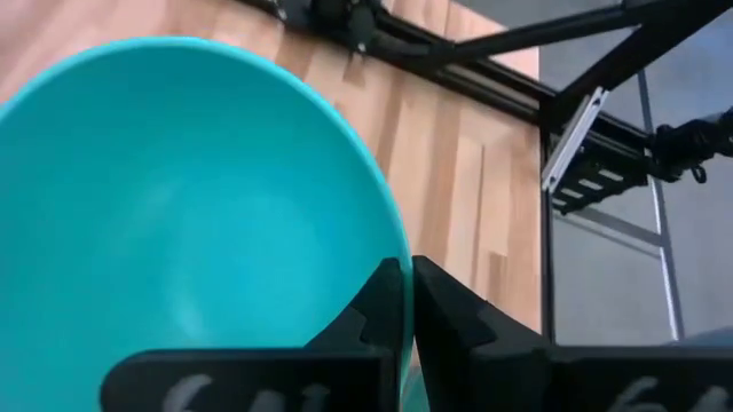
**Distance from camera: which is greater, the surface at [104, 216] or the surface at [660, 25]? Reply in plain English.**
I think the surface at [660, 25].

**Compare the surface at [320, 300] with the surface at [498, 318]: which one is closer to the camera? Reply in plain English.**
The closer one is the surface at [498, 318].

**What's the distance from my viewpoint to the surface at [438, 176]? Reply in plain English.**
It's about 48.6 cm away.

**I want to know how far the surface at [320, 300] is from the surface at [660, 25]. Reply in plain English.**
approx 49.1 cm

